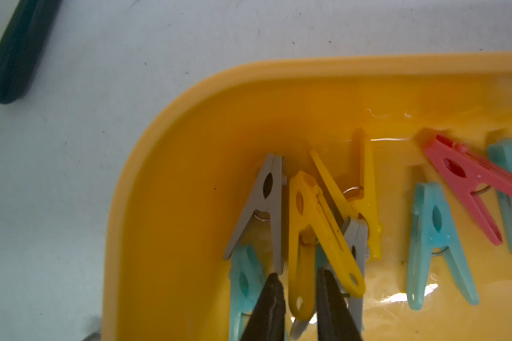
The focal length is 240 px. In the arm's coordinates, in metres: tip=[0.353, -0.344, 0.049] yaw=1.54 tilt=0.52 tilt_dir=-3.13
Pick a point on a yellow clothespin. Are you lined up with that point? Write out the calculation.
Yellow clothespin: at (305, 227)
Where the gripper would land: (291, 280)
Gap right in the picture ≈ 0.005 m
Gap up in the picture ≈ 0.017 m
Picture right, in the arm's axes = (cos(yaw), sin(yaw)) = (cos(1.54), sin(1.54)) = (0.031, 1.000)
Picture up, in the arm's axes = (-sin(yaw), cos(yaw)) = (-1.000, 0.031)
Move = gap right · picture right + gap up · picture up = 0.005 · (0.031, 1.000) + 0.017 · (-1.000, 0.031) = (-0.017, 0.006) m
Target = tip + move = (0.353, -0.344) + (-0.017, 0.006) = (0.336, -0.338) m
Length of the move = √((-0.017)² + 0.006²) = 0.018 m
Lined up (within 0.02 m)? 0.018 < 0.02, so yes
